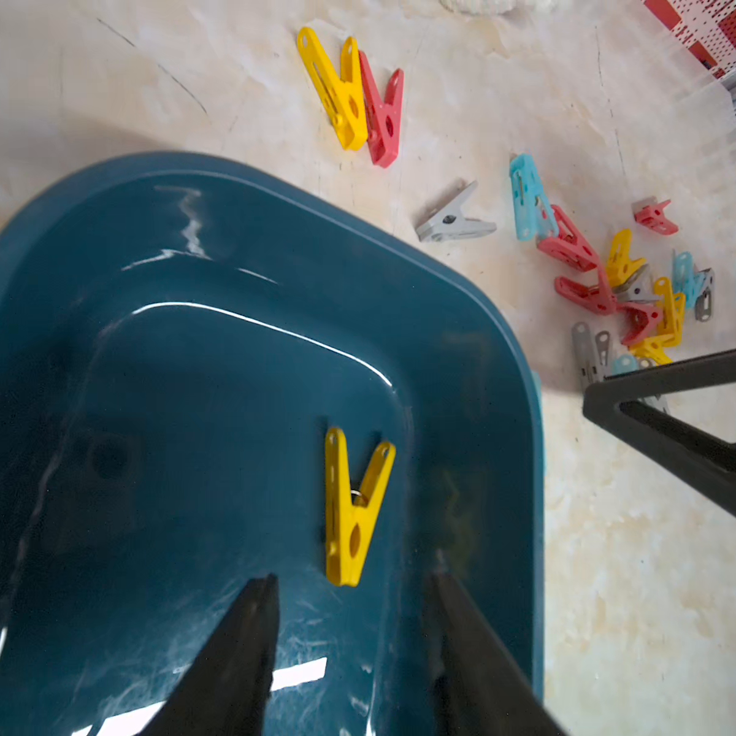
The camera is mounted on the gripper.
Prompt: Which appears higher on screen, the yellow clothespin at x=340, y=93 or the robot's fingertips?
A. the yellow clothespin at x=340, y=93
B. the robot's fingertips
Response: A.

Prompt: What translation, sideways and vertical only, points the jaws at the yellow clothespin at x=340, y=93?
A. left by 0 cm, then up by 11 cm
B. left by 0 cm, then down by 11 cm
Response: A.

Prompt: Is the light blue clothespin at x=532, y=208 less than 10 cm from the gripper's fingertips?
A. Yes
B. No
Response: B.

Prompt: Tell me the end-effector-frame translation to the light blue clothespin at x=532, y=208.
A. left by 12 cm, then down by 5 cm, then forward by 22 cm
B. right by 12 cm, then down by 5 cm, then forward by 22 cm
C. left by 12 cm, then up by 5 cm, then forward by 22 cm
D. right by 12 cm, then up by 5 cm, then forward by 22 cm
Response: D.

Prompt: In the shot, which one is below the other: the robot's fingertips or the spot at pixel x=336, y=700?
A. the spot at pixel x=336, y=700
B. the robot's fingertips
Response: A.

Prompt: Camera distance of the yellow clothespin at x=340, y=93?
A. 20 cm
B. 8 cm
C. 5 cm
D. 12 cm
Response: A.

